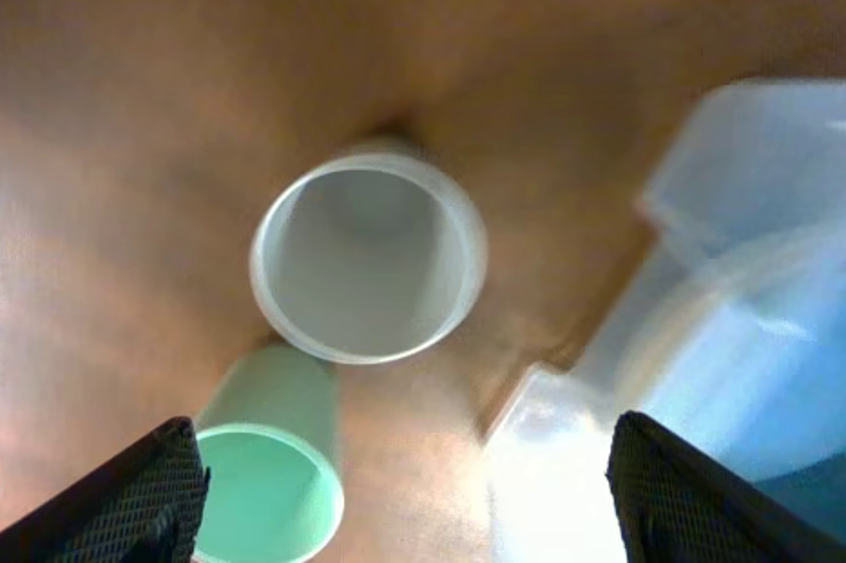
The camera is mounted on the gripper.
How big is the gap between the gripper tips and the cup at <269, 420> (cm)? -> 15.4 cm
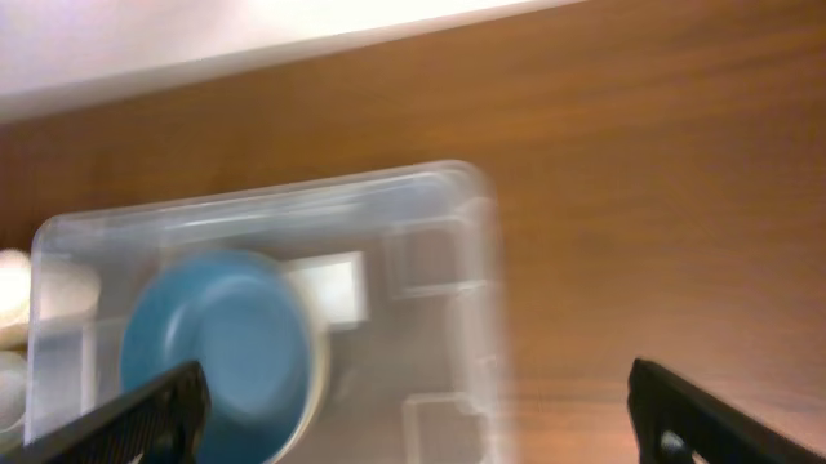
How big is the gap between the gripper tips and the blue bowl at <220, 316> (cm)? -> 39.9 cm
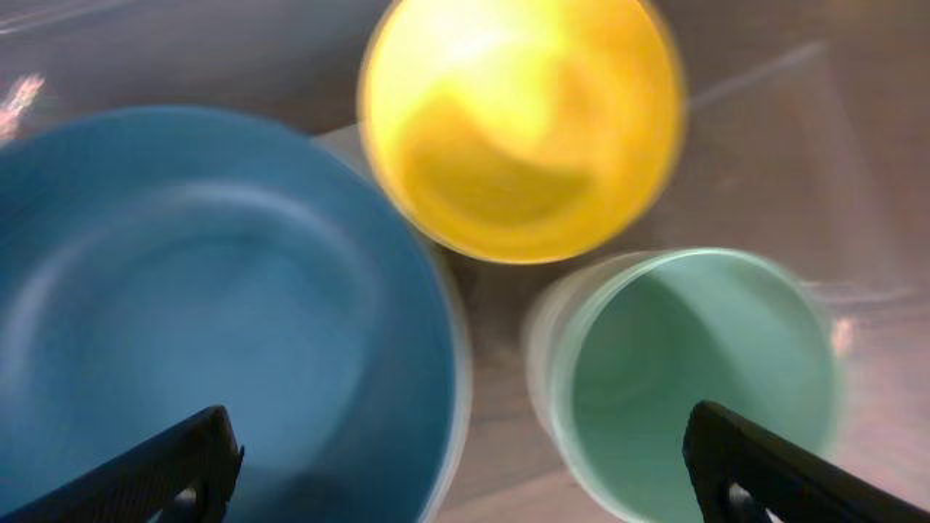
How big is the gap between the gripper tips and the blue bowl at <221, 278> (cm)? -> 16.5 cm
